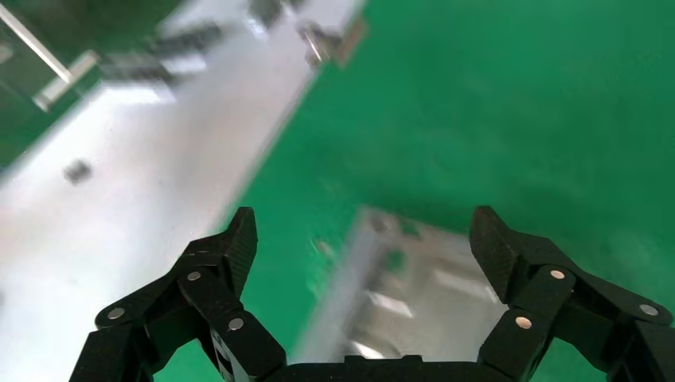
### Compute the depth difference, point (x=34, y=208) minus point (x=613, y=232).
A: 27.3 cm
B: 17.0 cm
B

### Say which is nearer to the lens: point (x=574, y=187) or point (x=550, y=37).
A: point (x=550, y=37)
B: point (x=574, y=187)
B

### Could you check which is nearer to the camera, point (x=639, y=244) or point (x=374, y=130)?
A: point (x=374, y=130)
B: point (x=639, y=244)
B

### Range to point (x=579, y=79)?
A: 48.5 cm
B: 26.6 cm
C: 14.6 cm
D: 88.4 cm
B

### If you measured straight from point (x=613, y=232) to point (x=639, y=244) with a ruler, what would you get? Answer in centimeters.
1.3 cm.

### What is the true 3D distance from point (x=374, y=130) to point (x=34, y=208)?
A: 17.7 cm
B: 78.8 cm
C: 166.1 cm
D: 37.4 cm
D

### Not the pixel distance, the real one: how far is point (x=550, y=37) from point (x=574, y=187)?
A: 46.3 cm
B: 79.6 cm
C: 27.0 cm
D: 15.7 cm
D

